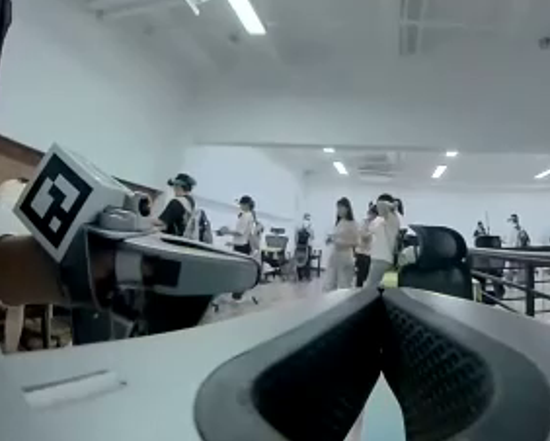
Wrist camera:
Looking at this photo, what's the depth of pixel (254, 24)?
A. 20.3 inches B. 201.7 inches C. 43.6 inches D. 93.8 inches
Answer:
D
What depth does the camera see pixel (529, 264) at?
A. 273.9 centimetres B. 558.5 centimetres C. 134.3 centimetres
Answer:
C
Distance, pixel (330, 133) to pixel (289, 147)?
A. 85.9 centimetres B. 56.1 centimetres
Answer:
B
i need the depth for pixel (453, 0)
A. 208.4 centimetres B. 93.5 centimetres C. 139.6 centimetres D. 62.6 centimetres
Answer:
A
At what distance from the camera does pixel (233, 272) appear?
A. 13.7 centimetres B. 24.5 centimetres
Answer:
B
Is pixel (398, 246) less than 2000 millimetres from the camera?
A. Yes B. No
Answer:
B
